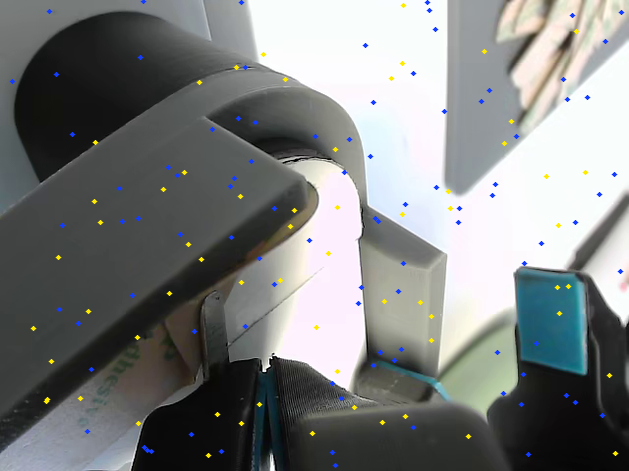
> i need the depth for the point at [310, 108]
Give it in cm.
The camera is 11.6 cm from the point at [310, 108].
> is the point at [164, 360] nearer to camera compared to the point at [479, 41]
Yes.
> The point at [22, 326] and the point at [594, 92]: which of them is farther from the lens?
Looks like the point at [594, 92].
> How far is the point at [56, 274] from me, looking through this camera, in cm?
Around 8.1 cm.
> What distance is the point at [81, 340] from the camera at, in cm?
About 7.4 cm.
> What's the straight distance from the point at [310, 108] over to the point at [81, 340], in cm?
It comes to 6.1 cm.
